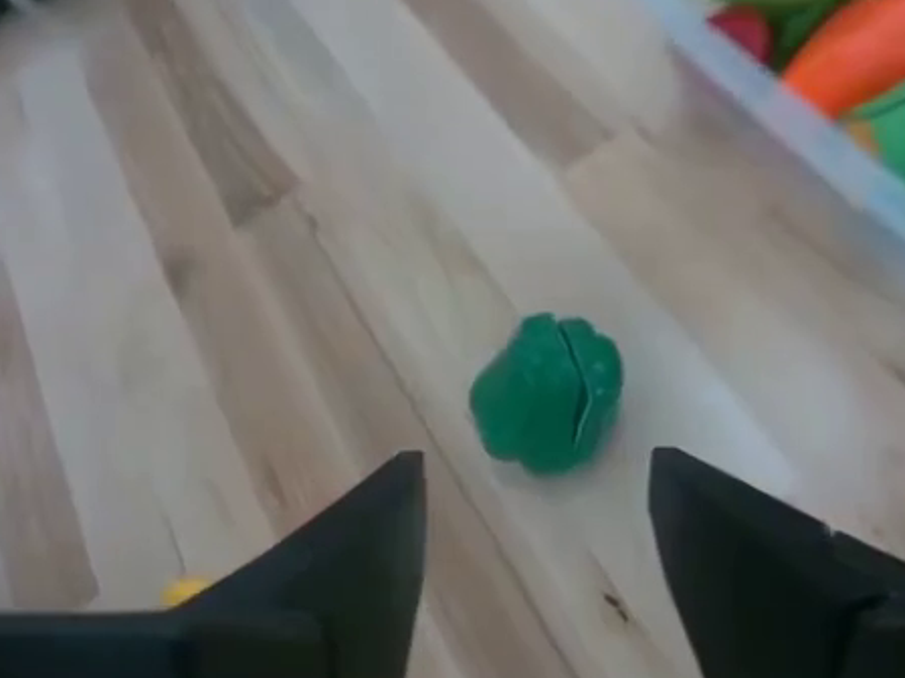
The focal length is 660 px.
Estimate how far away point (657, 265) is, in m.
0.247
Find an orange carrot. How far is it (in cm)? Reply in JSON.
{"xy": [893, 33], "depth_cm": 20.5}
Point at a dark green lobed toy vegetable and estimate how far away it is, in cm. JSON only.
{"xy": [548, 388], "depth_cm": 19.5}
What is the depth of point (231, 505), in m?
0.276
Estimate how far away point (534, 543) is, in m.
0.232
